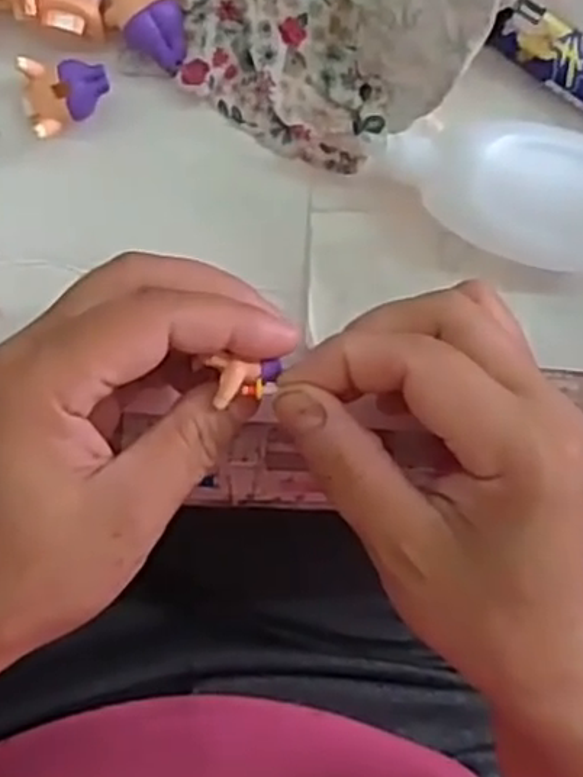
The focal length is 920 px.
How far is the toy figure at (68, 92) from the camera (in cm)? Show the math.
Opposite edges: (22, 90), (109, 90)
Real size ~ 2.9 cm
Apparent size = 109 - 22 = 87 px
Depth = focal length * real size / apparent size = 920 * 2.9 / 87 = 30.7 cm
